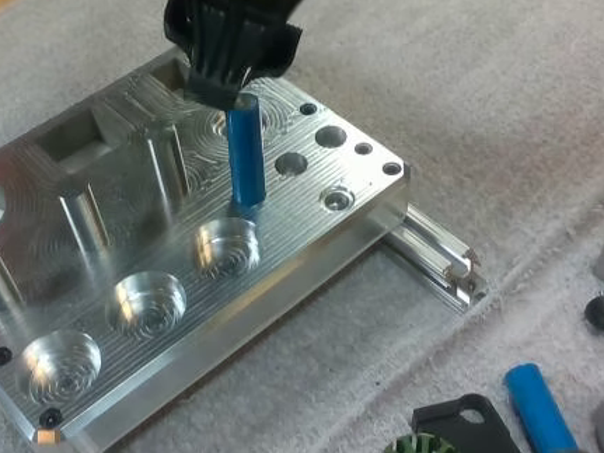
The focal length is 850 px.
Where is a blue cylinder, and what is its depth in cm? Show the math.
Position in the image: (243, 119)
Edge pixels: (228, 151), (263, 148)
Size in the image = sqrt((263 - 228)^2 + (151 - 148)^2) = 35 px
Actual size: about 1.7 cm
Distance from the camera = focal length * actual size / size in the image = 850 * 1.7 / 35 = 41.3 cm
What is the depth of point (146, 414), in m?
0.411
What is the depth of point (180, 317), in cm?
40.9
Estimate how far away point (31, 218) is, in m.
0.453
